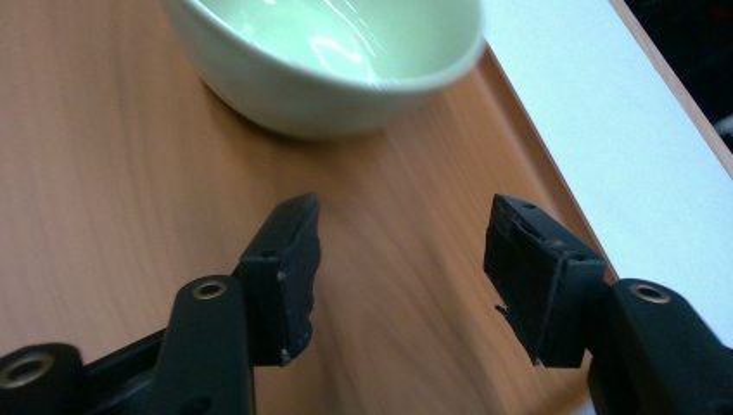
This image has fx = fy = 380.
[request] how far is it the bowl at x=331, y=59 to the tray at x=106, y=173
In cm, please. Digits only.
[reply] 11.4
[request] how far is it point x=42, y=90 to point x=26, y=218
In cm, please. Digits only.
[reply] 4.9
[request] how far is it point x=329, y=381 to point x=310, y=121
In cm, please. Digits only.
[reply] 9.4
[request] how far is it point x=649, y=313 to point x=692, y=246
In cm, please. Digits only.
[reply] 27.1
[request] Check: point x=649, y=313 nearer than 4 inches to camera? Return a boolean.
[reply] true
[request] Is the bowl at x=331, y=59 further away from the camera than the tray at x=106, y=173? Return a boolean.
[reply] true
